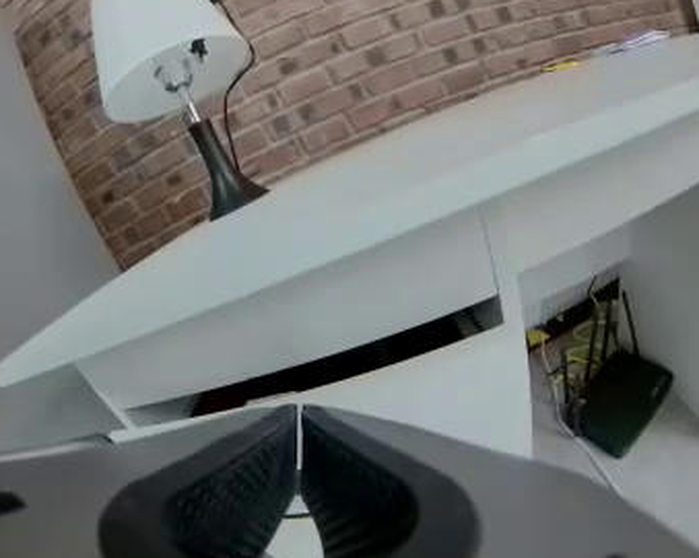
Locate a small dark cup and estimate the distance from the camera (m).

not in the image

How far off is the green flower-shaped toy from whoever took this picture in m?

green flower-shaped toy not visible

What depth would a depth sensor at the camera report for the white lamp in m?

0.243

